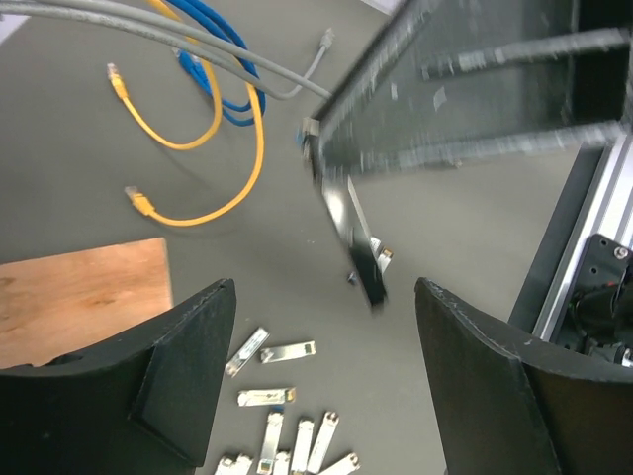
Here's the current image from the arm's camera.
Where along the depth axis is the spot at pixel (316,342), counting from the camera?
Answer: 41.2 centimeters.
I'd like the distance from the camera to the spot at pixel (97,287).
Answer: 39.7 centimeters.
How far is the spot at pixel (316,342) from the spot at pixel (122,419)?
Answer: 35.4 centimeters.
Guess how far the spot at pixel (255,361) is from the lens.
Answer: 40.1 centimeters.
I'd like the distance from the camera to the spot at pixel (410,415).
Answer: 40.1 centimeters.
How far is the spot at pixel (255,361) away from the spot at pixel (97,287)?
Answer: 18.1 centimeters.
